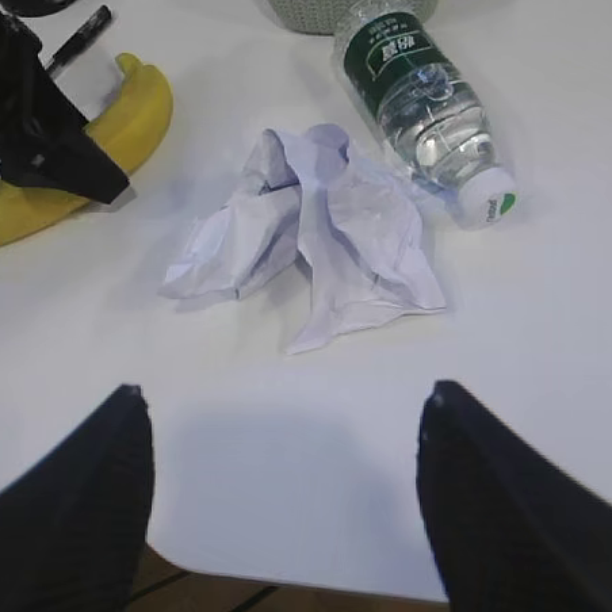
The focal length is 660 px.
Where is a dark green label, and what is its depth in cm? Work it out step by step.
Location: (394, 45)
Edge pixels: (353, 83), (423, 30)
Size in pixels = sqrt((423 - 353)^2 + (83 - 30)^2) = 88 px
Physical size: about 5.4 cm
Depth = focal length * physical size / size in pixels = 660 * 5.4 / 88 = 40.5 cm
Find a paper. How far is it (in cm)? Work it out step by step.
Location: (309, 199)
Edge pixels: (233, 198), (398, 316)
Size in pixels = sqrt((398 - 233)^2 + (316 - 198)^2) = 203 px
Physical size: about 11.5 cm
Depth = focal length * physical size / size in pixels = 660 * 11.5 / 203 = 37.4 cm
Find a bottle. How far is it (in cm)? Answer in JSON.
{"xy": [429, 115], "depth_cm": 39.7}
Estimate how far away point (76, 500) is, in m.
0.081
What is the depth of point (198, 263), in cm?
34.8
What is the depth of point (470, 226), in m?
0.408
